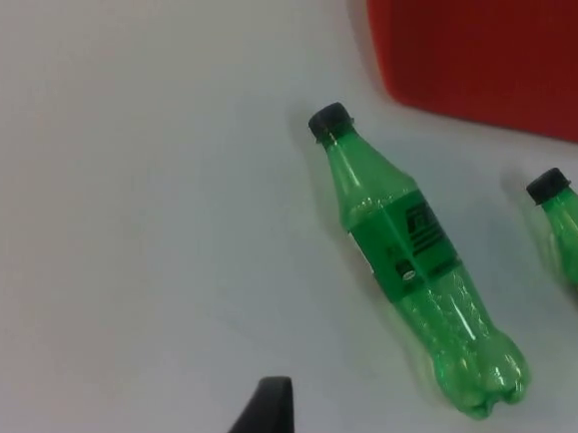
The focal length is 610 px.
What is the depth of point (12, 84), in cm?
40.8
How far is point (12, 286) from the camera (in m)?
0.373
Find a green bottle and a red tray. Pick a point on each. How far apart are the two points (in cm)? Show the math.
Green bottle: pixel (480, 368), depth ≈ 41.1 cm
Red tray: pixel (533, 65), depth ≈ 56.3 cm
Gap across the image ≈ 26.4 cm
Depth gap = 56.3 − 41.1 = 15.2 cm
Straight-line distance = √(gap across the image² + depth gap²) = √(26.4² + 15.2²) = 30.5 cm
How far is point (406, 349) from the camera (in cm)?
44.8
